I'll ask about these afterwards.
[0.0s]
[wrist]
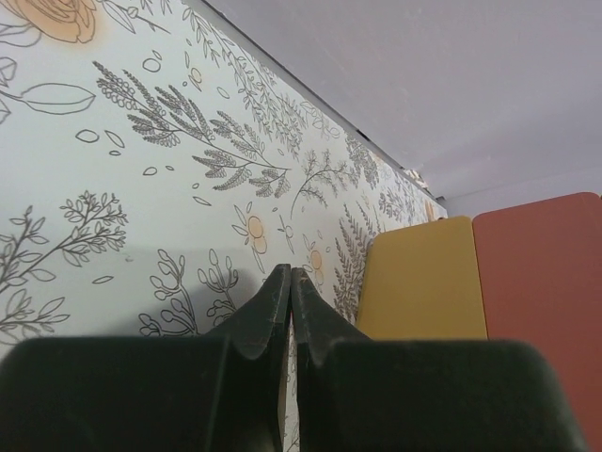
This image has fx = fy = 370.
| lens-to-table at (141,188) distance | 11.5 cm |
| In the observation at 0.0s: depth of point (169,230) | 12.1 cm |
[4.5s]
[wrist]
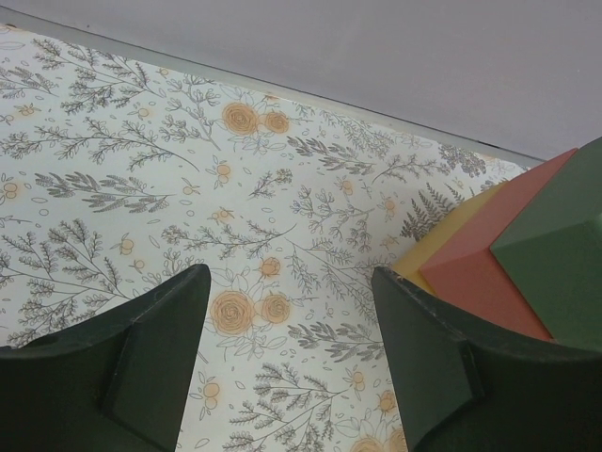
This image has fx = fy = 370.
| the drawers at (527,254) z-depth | 22.8 cm |
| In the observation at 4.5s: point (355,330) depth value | 36.6 cm |
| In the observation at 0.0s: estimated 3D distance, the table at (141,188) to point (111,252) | 2.4 cm |
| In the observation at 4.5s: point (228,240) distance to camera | 34.8 cm |
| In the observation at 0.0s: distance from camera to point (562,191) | 74.3 cm |
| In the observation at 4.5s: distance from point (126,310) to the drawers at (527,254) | 23.1 cm |
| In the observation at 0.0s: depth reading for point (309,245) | 20.7 cm |
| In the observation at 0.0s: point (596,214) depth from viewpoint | 21.6 cm |
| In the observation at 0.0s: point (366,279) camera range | 26.6 cm |
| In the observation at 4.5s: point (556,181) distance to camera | 28.5 cm |
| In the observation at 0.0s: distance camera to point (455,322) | 20.2 cm |
